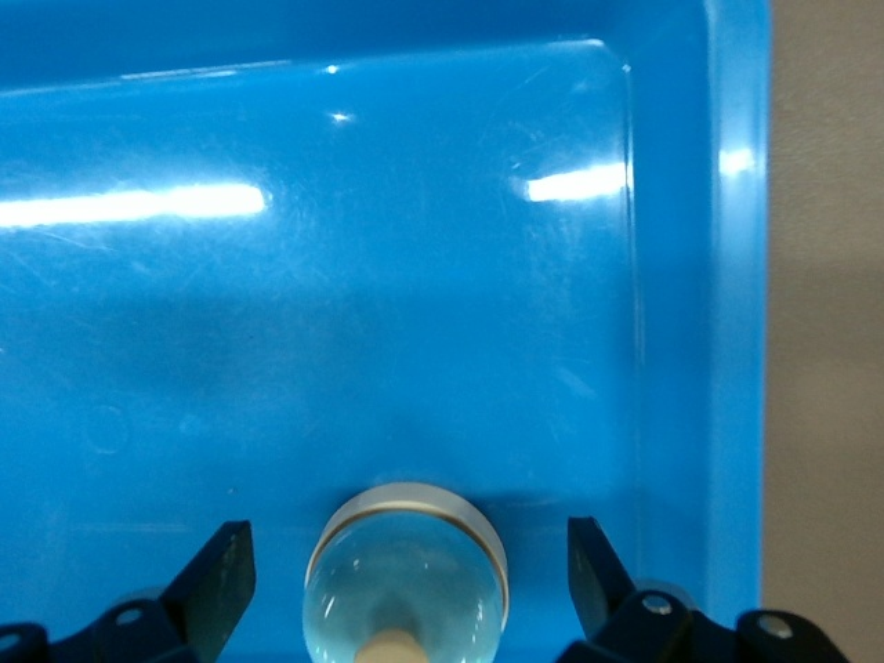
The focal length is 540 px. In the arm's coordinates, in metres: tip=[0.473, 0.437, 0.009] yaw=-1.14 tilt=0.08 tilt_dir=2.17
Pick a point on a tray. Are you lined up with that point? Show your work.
Tray: at (718, 276)
Where the gripper would land: (410, 528)
Gap right in the picture ≈ 0.080 m
Gap up in the picture ≈ 0.076 m
Picture right, in the arm's axes = (cos(yaw), sin(yaw)) = (cos(-1.14), sin(-1.14)) = (0.418, -0.909)
Picture up, in the arm's axes = (-sin(yaw), cos(yaw)) = (0.909, 0.418)
Move = gap right · picture right + gap up · picture up = 0.080 · (0.418, -0.909) + 0.076 · (0.909, 0.418) = (0.103, -0.041) m
Goal = tip + move = (0.473, 0.437) + (0.103, -0.041) = (0.576, 0.396) m
Length of the move = √(0.103² + (-0.041)²) = 0.111 m
Lined up (within 0.02 m)? 0.111 ≥ 0.02, so no
